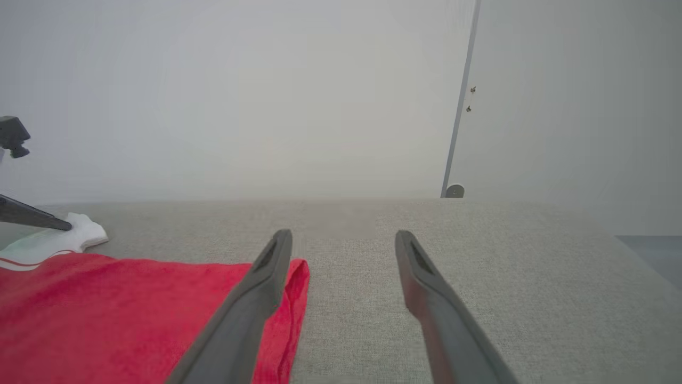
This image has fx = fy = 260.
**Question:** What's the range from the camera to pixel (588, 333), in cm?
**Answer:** 20.1 cm

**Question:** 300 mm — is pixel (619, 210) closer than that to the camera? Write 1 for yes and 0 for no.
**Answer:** 0

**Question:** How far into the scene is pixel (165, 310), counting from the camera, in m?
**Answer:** 0.227 m

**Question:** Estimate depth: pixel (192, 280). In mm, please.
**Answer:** 255 mm

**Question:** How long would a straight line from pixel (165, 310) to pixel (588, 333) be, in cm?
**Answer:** 35.3 cm

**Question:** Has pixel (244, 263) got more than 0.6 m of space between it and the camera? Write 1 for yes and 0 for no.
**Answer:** 0

